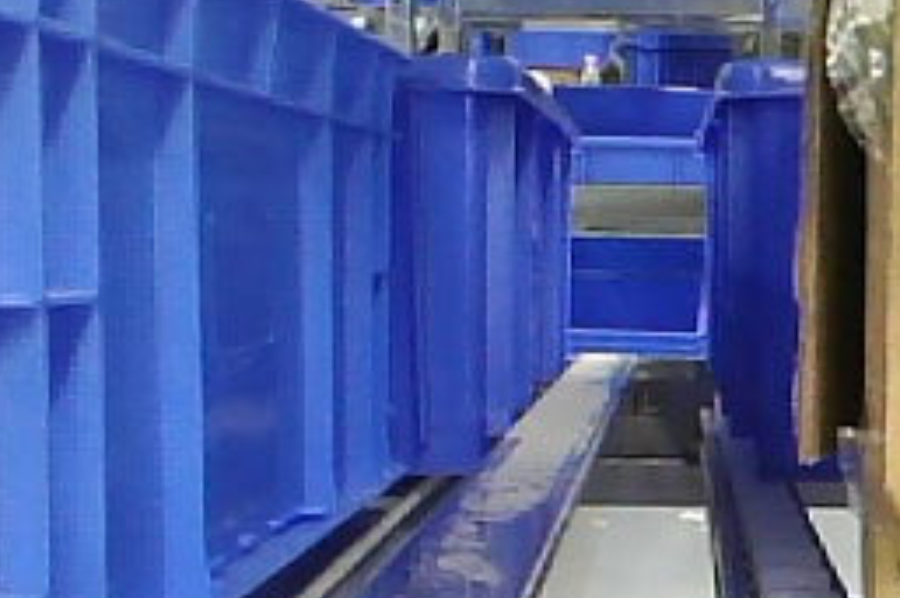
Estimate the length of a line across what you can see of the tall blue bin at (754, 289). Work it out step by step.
Actual span ≈ 16.3 cm
Edges: (754, 61), (754, 449)
Span in pixels = 449 - 61 = 388 px
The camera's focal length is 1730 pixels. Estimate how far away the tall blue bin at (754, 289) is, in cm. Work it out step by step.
Depth = focal length · actual span / span in pixels = 1730 · 16.3 / 388 = 72.7 cm
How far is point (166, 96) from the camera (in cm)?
38.8
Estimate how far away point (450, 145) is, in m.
0.689
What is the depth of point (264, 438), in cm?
49.1
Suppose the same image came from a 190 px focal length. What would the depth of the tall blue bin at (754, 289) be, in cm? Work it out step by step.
Depth = focal length · actual span / span in pixels = 190 · 16.3 / 388 = 8.0 cm
